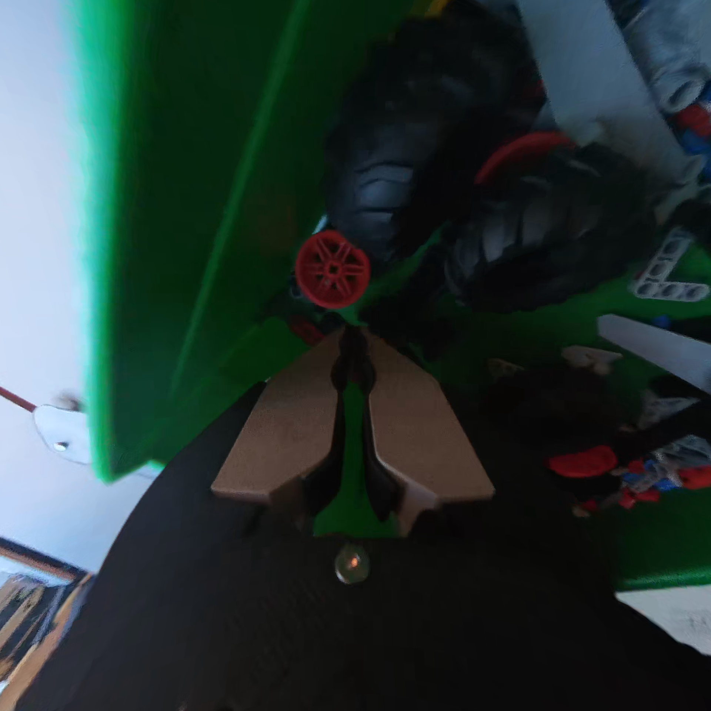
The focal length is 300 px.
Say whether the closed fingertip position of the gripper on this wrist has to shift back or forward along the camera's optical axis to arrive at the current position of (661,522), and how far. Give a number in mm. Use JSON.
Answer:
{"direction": "forward", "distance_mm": 29}

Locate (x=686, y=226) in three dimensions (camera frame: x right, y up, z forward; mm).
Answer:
(108, 42, 97)

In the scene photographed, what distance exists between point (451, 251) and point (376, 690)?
0.10 meters

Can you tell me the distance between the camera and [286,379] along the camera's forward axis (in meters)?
0.10

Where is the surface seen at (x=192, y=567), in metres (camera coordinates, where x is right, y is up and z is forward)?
(-0.027, -0.035, 0.050)

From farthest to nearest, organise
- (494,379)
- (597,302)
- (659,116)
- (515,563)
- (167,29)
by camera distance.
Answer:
(494,379), (597,302), (659,116), (515,563), (167,29)

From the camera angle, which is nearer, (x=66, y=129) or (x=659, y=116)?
(x=659, y=116)

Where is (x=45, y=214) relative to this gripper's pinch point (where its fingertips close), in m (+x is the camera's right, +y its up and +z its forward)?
(-0.167, 0.061, 0.009)

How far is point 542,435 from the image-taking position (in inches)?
5.27

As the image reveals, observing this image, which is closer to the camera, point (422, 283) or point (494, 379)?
point (422, 283)

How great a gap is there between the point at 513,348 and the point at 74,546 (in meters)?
1.17

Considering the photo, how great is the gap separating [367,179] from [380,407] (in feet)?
0.20

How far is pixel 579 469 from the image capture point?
16.3cm

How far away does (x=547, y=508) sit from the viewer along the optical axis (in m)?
0.06

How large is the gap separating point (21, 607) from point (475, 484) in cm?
504.6

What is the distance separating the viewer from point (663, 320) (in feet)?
0.40

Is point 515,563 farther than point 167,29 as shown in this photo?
Yes

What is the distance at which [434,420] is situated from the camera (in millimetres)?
82

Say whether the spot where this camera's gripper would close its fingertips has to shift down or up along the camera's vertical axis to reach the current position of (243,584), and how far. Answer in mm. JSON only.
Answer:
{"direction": "down", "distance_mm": 51}

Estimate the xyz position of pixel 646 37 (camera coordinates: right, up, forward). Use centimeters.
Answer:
(7.1, 7.8, 7.3)

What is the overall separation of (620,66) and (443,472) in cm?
11.2

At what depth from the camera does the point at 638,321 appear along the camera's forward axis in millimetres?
121

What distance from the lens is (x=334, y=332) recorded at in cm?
12.1

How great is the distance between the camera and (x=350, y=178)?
7.4 cm

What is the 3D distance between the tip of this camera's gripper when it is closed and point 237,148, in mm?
105

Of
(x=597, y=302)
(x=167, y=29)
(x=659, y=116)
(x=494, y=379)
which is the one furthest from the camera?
(x=494, y=379)

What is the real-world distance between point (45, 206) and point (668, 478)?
0.38 metres
